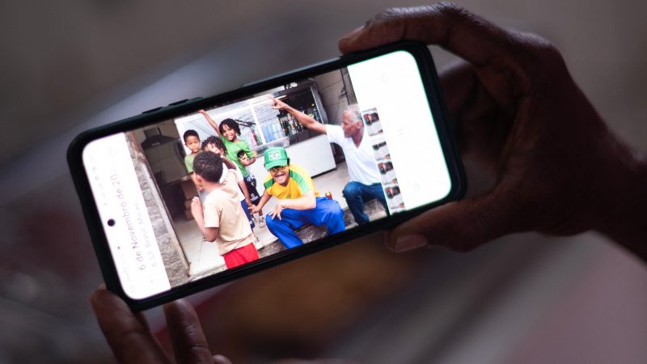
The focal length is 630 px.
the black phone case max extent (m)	0.163
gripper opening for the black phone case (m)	0.077
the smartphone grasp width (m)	0.077
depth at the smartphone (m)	0.274
